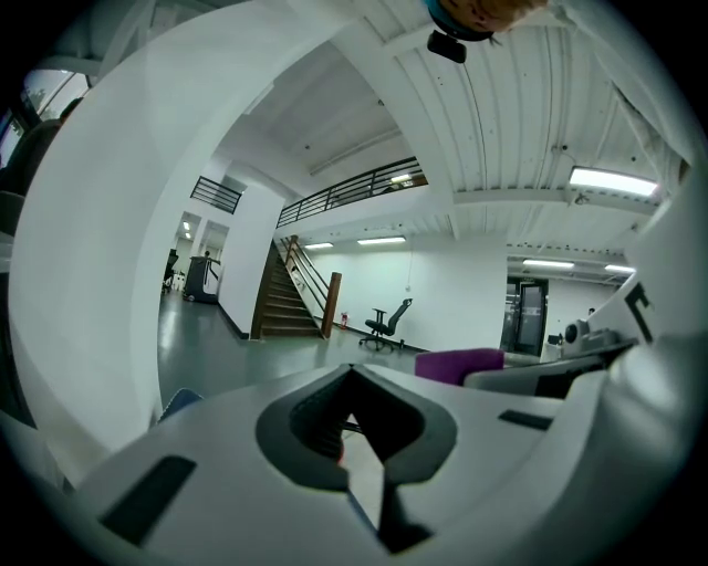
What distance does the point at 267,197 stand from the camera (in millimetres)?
2380

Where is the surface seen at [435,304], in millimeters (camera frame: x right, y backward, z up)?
(1536, -2923, -403)

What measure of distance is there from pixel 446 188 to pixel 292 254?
3638 mm

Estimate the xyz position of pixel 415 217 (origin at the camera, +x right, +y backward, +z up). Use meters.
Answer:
(1.012, -2.516, 1.069)

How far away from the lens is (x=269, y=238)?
2032 mm

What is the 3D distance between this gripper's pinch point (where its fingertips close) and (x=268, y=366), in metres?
1.738

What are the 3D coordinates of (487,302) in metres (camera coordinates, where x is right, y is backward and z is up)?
(2.278, -2.385, -0.329)

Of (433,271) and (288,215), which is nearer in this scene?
(433,271)

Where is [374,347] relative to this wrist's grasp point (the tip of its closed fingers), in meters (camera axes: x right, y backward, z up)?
(0.373, -2.726, -1.094)

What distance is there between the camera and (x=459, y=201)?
1.880 m

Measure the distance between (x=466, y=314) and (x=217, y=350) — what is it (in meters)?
3.556

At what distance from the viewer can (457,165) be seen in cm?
154.9

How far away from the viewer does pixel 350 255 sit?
4377mm

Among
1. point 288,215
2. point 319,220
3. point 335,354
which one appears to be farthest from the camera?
point 288,215

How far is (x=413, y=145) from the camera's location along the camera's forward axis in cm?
128.3

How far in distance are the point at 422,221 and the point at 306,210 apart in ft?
10.601

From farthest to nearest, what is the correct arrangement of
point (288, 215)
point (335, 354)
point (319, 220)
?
point (288, 215), point (319, 220), point (335, 354)

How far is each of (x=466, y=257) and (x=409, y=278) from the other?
45.71 inches

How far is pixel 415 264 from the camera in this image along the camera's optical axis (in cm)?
329.6

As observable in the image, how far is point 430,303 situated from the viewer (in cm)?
297.4

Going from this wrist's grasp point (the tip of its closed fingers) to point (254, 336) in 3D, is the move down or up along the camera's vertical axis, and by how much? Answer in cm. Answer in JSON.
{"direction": "down", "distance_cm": 63.6}

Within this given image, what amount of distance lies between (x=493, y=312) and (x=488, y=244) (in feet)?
3.953

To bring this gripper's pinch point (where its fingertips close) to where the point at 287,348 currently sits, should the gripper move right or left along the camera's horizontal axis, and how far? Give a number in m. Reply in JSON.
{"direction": "left", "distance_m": 0.841}

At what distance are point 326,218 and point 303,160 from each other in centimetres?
339.5

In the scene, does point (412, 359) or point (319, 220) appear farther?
point (319, 220)

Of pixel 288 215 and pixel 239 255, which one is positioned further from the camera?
pixel 288 215

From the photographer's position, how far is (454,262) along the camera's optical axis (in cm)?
283.9
